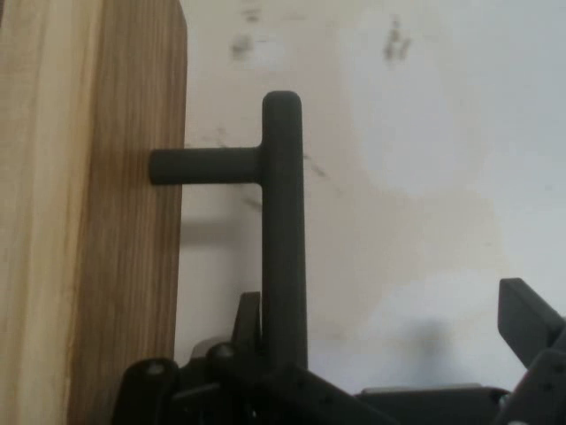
point [204, 320] depth estimate:
240 mm
point [544, 294] distance from viewpoint:
242 mm
point [510, 40] camera distance:
281 mm
